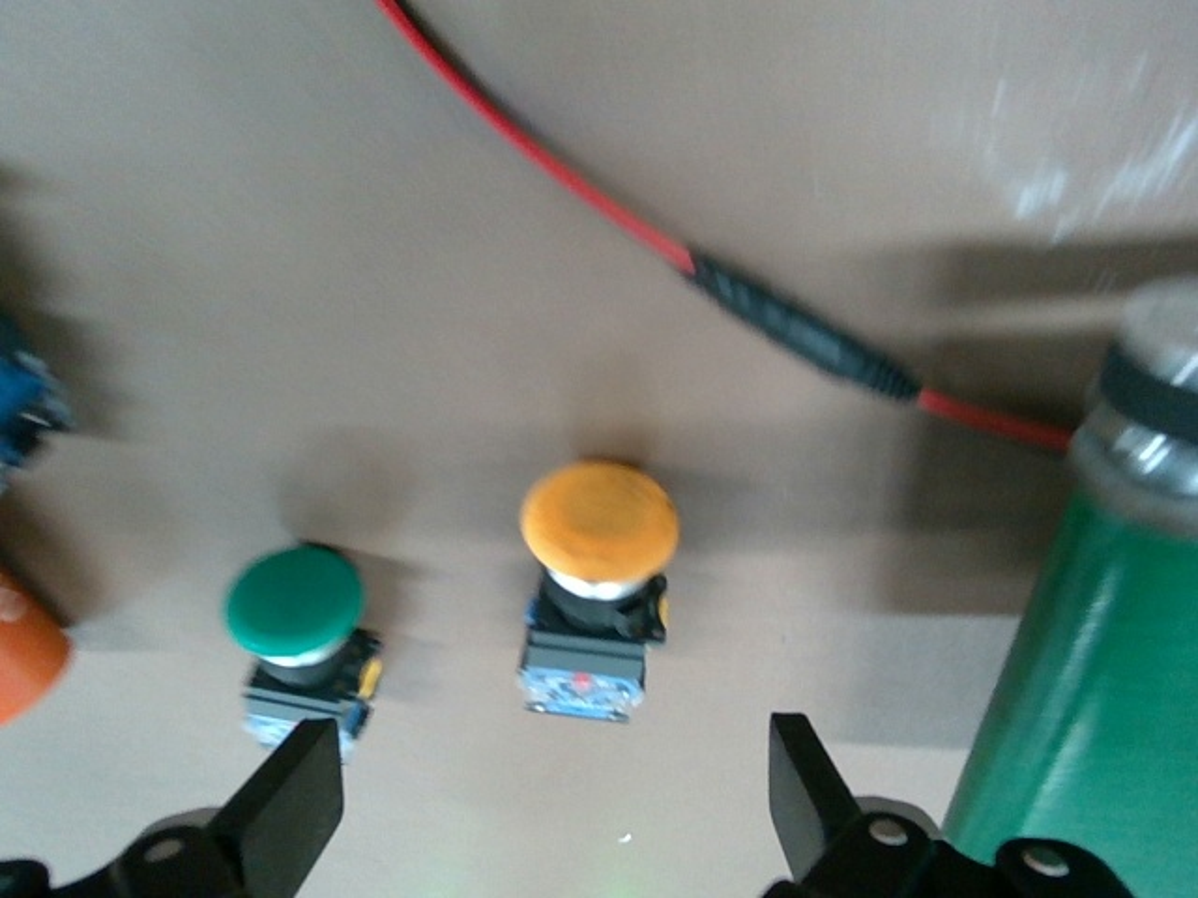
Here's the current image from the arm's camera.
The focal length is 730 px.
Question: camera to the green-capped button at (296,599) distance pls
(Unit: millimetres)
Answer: It's about 215 mm away.

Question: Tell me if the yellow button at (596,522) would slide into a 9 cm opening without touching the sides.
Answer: Yes.

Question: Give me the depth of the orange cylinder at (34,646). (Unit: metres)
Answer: Around 0.246 m.

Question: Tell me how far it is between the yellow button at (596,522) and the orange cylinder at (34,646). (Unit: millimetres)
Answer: My estimate is 209 mm.

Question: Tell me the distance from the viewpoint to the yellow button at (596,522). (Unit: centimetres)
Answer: About 18.0 cm.

